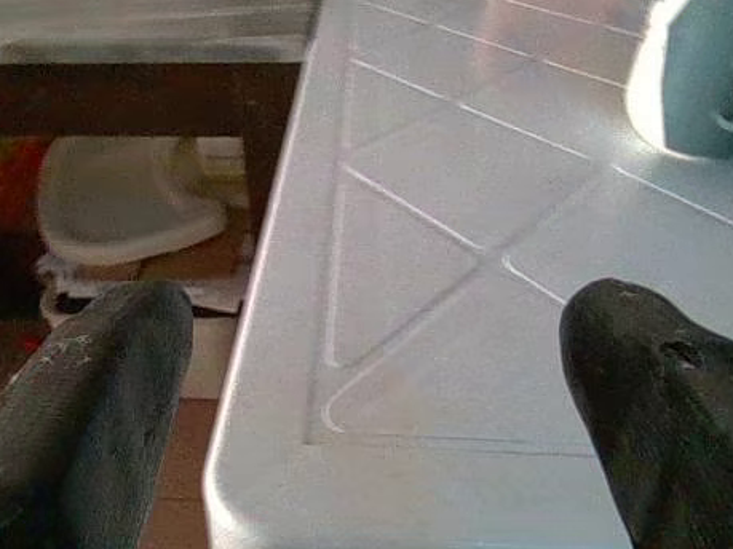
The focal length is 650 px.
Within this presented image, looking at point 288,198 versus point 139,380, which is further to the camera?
point 288,198

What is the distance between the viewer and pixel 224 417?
19.4 centimetres

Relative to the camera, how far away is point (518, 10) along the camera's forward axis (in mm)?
552

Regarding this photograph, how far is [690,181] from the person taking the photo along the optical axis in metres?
0.31

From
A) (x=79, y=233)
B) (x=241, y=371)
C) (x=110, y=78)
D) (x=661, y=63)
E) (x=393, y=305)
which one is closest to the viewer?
(x=241, y=371)

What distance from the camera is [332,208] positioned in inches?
11.42

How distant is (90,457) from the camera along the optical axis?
6.3 cm

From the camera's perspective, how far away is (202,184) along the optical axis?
1.06 metres

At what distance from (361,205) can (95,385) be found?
0.23 metres

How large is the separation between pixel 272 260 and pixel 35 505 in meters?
0.20

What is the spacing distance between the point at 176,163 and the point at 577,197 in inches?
36.25

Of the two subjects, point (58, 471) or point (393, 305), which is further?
point (393, 305)

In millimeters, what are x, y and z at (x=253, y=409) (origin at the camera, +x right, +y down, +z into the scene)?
(-35, 41, 196)

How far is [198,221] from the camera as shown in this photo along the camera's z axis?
99.4cm

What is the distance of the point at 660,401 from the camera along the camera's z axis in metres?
0.08

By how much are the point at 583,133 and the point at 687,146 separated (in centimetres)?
5.3

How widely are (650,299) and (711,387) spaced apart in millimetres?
23

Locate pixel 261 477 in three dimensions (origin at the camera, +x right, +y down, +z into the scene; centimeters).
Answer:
(-2.9, 5.6, 17.6)

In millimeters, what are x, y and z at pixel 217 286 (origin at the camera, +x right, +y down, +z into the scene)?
(-220, 17, 937)

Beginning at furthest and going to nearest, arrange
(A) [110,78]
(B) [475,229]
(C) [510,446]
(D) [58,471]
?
1. (A) [110,78]
2. (B) [475,229]
3. (C) [510,446]
4. (D) [58,471]

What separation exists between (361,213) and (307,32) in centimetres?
27.3

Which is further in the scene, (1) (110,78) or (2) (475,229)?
(1) (110,78)

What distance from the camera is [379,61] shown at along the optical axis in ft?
1.47
